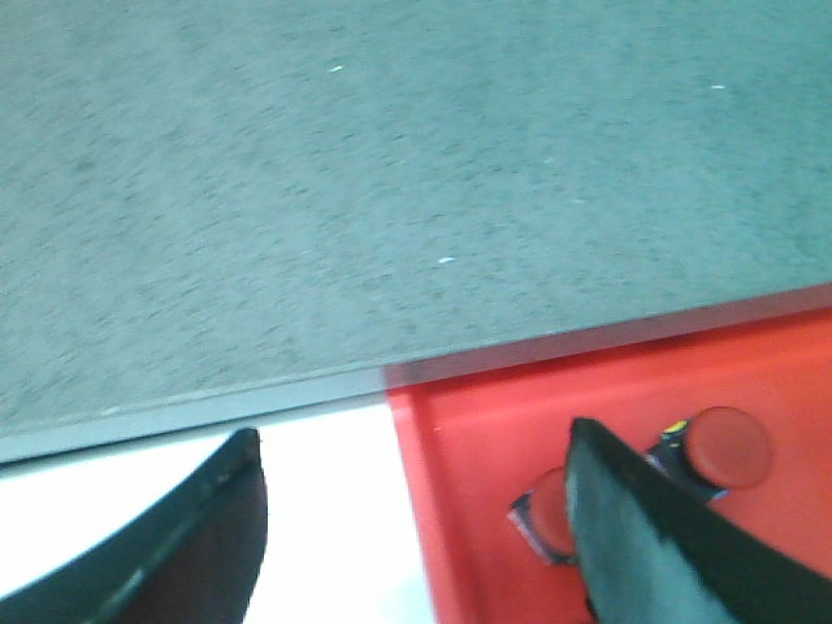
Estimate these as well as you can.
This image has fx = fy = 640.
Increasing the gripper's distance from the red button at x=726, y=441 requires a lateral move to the left.
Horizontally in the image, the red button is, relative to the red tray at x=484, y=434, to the right.
